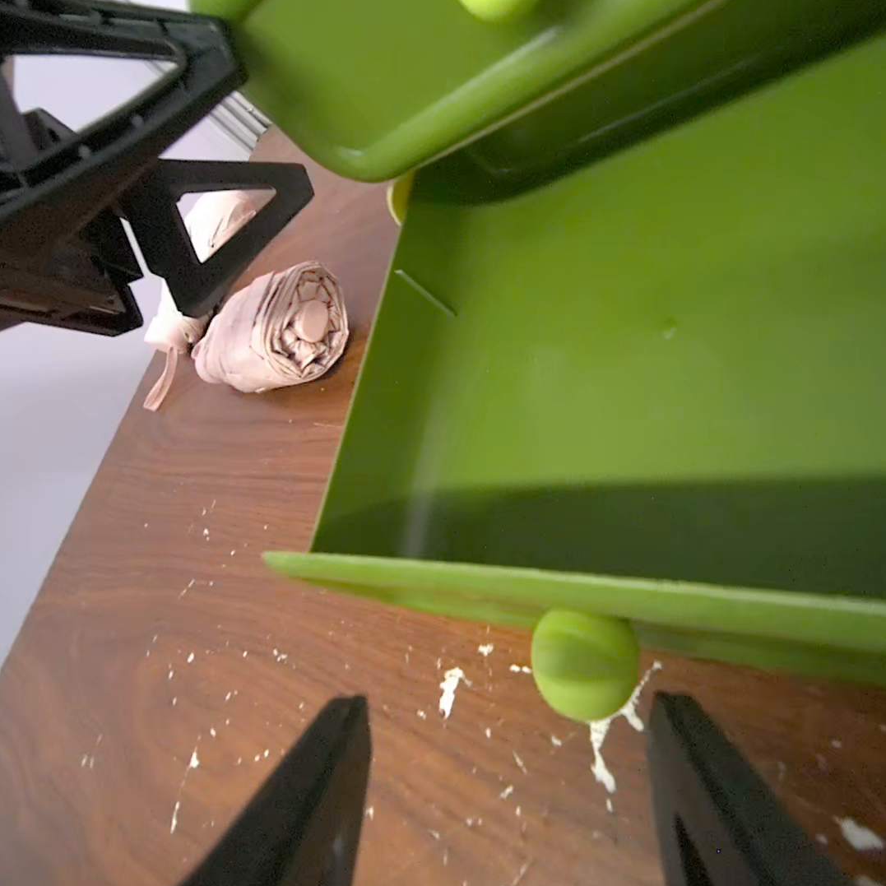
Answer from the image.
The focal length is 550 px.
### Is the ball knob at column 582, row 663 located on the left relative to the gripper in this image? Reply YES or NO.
NO.

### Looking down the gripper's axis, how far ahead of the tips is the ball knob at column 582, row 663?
16 millimetres more.

